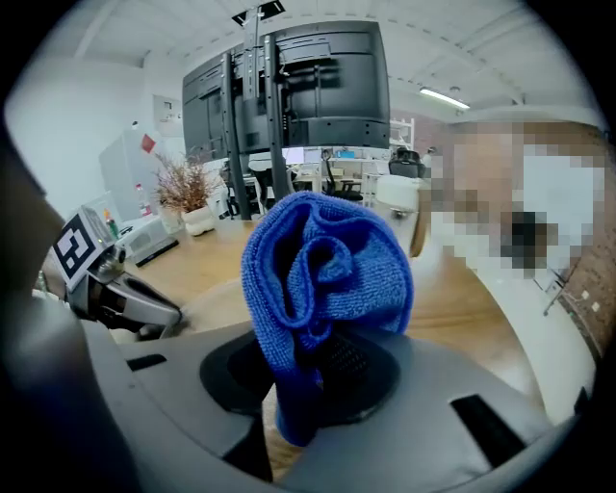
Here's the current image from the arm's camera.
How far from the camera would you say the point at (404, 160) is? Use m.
1.546 metres
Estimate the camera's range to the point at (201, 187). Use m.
0.358 metres
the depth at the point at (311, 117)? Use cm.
49.0 centimetres
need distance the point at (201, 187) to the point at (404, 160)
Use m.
2.217 metres
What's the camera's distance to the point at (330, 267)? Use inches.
2.9 inches
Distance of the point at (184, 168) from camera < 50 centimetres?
yep
